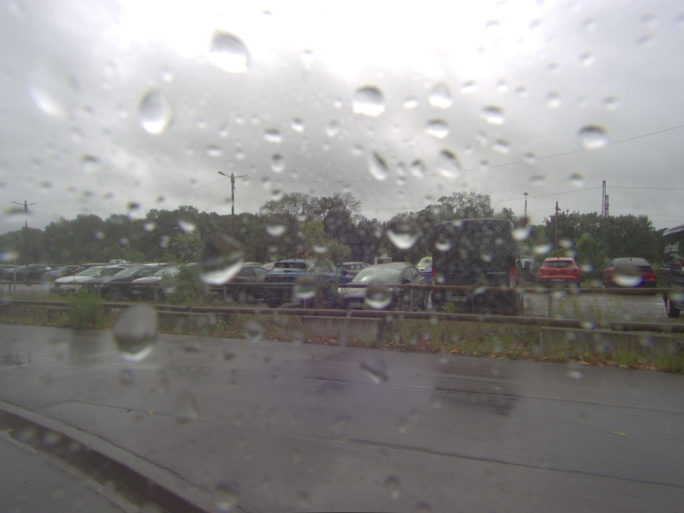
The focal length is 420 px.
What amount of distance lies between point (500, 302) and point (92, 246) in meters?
42.8

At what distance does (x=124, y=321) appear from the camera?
32.8 feet

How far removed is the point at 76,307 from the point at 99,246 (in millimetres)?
35926

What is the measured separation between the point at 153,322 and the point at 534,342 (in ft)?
26.7

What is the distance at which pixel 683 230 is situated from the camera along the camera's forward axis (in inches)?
395

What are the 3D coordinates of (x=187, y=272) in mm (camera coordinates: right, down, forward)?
(-4718, 479, 12871)

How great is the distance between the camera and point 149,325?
9733mm

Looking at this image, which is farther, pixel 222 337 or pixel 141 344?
pixel 222 337

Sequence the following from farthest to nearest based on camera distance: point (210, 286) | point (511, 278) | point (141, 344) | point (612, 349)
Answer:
point (210, 286) → point (511, 278) → point (141, 344) → point (612, 349)

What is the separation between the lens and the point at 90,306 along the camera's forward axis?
33.6 ft

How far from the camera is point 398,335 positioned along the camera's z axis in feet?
23.3

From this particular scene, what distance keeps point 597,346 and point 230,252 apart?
1181 inches

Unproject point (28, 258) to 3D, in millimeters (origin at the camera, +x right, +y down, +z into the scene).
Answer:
(-35245, 258, 47418)

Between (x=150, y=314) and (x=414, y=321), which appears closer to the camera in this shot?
(x=414, y=321)

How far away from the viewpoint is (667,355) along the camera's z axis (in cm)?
536

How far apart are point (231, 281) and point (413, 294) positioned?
6.91 m

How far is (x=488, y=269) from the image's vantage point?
382 inches

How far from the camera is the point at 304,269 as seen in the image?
35.7 ft

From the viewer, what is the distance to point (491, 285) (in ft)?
31.6

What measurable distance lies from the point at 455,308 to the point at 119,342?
6108mm

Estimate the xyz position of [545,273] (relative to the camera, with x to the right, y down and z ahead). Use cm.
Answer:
(950, 76, 1948)

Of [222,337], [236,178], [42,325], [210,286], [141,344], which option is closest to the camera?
[141,344]

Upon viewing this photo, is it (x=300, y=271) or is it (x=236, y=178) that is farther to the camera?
(x=236, y=178)
